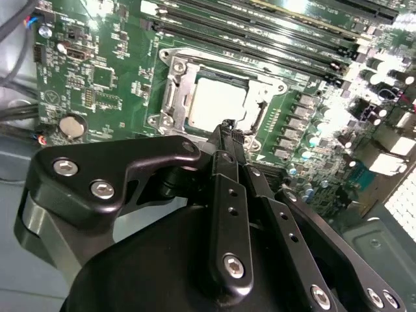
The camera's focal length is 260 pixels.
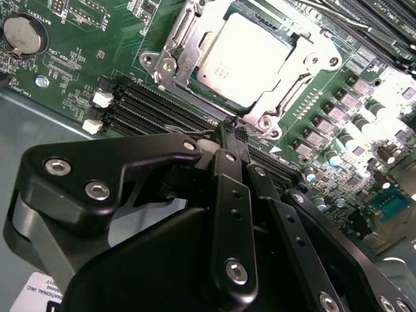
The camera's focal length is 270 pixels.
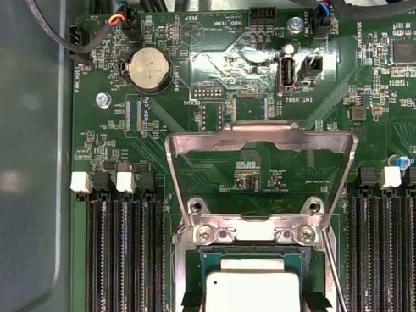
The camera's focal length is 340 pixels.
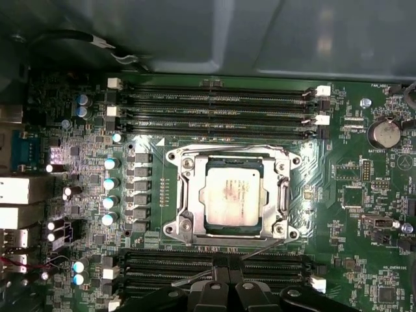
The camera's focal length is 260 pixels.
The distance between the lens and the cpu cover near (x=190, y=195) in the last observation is 0.189 m.
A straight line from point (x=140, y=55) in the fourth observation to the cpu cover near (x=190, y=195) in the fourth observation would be 0.105 m long.
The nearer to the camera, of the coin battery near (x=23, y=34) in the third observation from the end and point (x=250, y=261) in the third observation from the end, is point (x=250, y=261) in the third observation from the end.
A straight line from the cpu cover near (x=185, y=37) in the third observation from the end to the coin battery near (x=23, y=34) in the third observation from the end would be 0.091 m long.
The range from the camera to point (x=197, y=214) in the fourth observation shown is 0.188 m.
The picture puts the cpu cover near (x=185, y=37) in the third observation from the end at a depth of 0.149 m.
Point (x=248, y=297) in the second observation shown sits 0.060 m from the camera.
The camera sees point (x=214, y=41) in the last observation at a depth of 0.151 m.
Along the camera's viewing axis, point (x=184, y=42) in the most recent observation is 0.156 m out.
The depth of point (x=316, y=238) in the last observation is 0.195 m.
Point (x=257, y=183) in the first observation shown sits 0.117 m from the camera.
